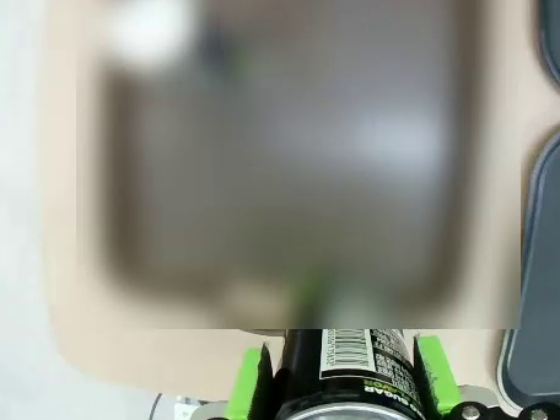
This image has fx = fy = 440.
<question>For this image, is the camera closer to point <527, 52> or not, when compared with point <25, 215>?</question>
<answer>Yes</answer>
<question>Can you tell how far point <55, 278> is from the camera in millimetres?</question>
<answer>391</answer>
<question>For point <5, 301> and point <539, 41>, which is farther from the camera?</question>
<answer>point <5, 301></answer>
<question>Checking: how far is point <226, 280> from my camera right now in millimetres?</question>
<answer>360</answer>
